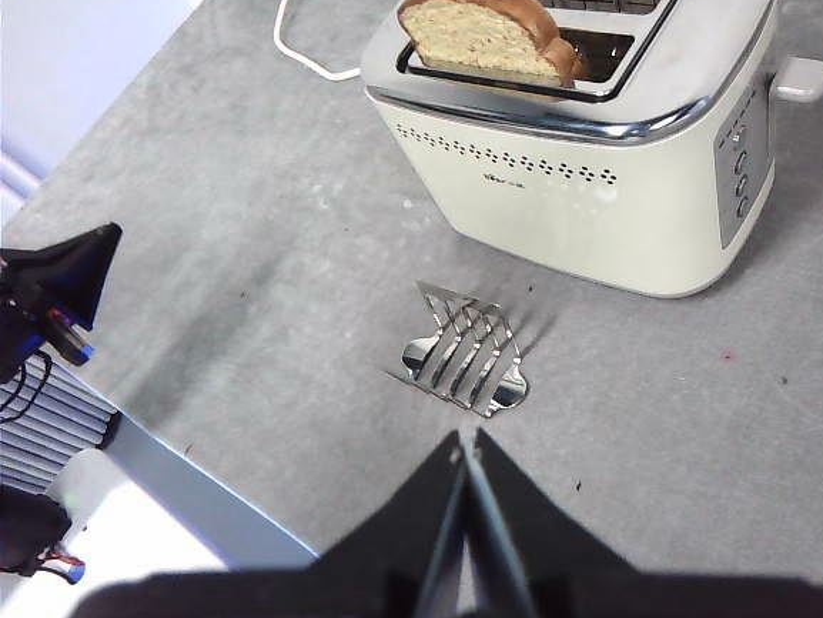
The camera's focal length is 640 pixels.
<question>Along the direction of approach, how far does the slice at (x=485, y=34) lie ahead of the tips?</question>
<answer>About 290 mm along the axis.</answer>
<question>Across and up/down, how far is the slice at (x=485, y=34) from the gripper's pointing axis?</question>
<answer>It's 10 mm right and 91 mm up in the gripper's frame.</answer>
